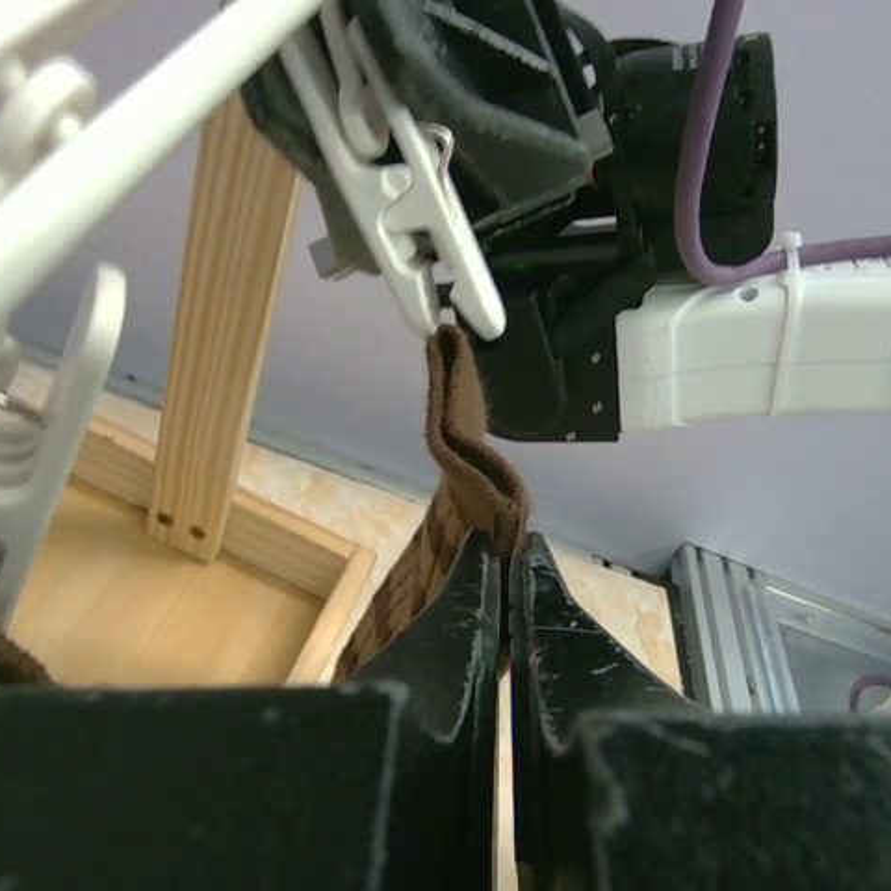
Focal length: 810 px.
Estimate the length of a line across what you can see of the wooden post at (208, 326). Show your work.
Physical size: about 5.1 cm
Edge pixels: (175, 322), (267, 335)
Size in the image = sqrt((267 - 175)^2 + (335 - 322)^2) = 93 px
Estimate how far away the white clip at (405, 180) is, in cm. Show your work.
Physical size: about 1.9 cm
Edge pixels: (349, 207), (448, 160)
Size in the image = sqrt((448 - 349)^2 + (207 - 160)^2) = 110 px
Distance = focal length * physical size / size in the image = 810 * 1.9 / 110 = 14.0 cm
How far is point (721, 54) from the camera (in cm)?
20.7
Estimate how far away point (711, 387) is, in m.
0.296
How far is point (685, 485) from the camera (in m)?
0.731
